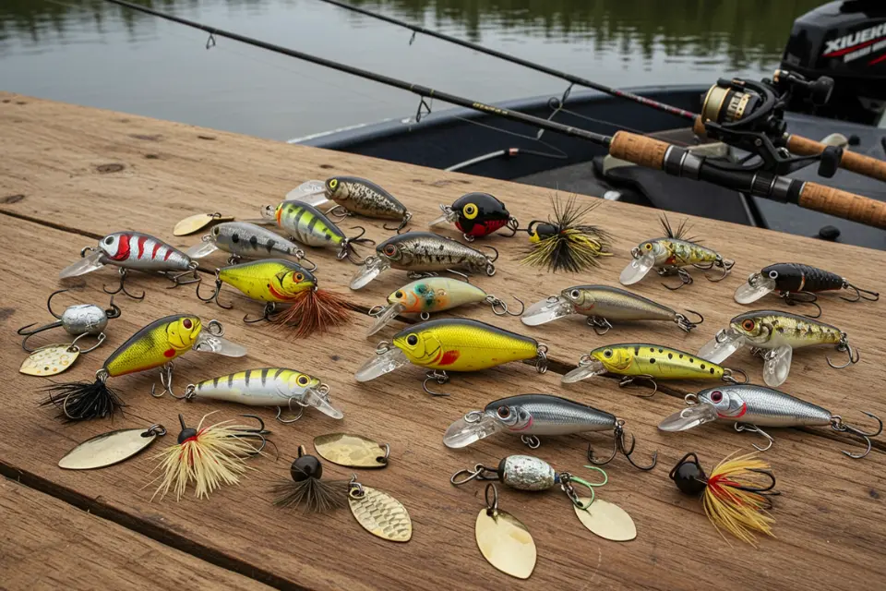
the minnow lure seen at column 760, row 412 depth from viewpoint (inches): 19.0
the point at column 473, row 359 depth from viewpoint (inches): 20.3
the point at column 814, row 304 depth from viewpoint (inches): 23.5
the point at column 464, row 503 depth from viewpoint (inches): 17.7
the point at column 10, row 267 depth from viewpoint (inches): 24.4
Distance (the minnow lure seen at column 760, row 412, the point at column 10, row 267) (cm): 42.4
